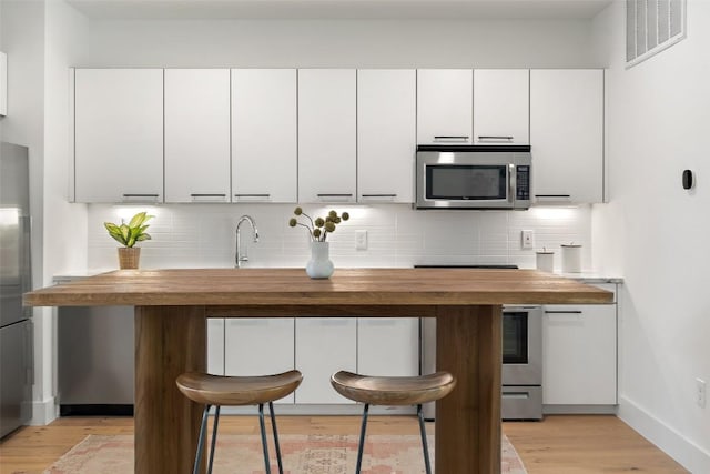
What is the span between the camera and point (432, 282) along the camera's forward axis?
8.06 feet

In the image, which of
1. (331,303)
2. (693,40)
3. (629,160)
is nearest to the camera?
(331,303)

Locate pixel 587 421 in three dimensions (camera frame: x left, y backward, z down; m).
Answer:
(-1.46, -4.12, 1.16)

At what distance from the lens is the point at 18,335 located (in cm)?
386

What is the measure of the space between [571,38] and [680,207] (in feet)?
5.86

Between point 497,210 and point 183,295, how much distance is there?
9.56ft

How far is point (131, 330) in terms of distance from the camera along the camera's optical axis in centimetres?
413

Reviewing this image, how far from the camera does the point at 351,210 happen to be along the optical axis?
4680 mm

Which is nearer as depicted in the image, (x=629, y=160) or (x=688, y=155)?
(x=688, y=155)

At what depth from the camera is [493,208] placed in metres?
4.30

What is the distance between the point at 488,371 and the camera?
2.48 metres

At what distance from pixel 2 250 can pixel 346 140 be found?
7.06ft

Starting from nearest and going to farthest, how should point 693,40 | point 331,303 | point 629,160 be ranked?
point 331,303 → point 693,40 → point 629,160

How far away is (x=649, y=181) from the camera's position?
3.76 metres

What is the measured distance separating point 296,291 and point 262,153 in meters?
2.34

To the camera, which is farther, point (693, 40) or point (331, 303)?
point (693, 40)

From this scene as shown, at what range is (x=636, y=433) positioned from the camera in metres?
3.89

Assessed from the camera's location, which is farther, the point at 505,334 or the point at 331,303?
the point at 505,334

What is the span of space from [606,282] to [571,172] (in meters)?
0.76

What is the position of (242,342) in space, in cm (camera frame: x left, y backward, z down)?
(71, -416, 67)

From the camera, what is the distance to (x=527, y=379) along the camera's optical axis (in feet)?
13.5

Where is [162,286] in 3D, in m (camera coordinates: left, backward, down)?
(0.67, -2.29, 0.17)

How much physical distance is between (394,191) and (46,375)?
97.4 inches
